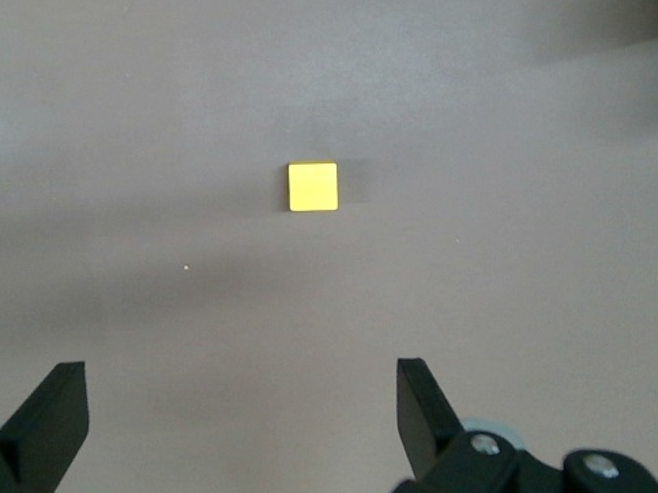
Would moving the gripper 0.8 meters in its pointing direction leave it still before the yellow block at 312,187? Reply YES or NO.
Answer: NO
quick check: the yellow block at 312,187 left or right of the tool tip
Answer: Easy: right.
